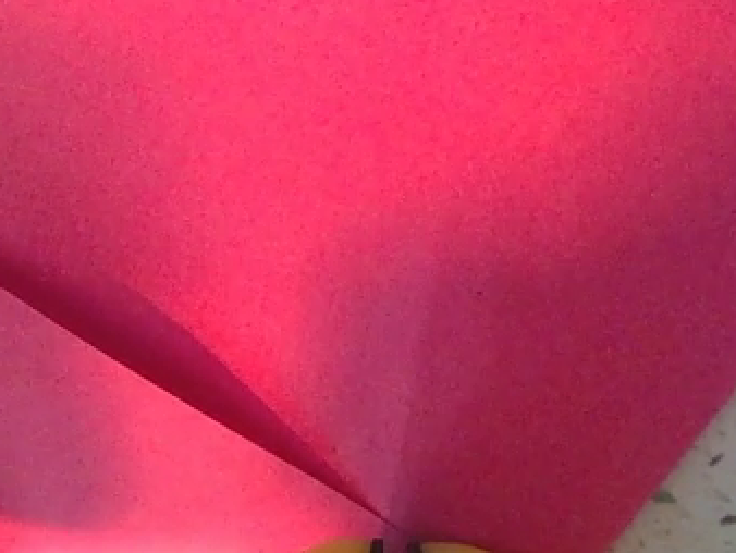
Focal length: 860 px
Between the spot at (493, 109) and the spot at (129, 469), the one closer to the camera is the spot at (493, 109).
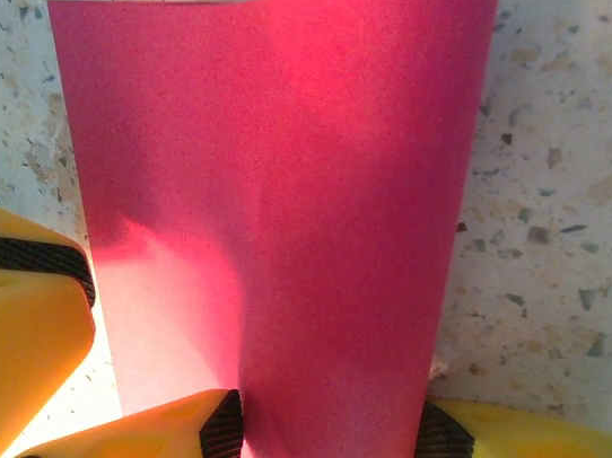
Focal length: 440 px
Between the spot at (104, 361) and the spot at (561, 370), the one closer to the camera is the spot at (561, 370).
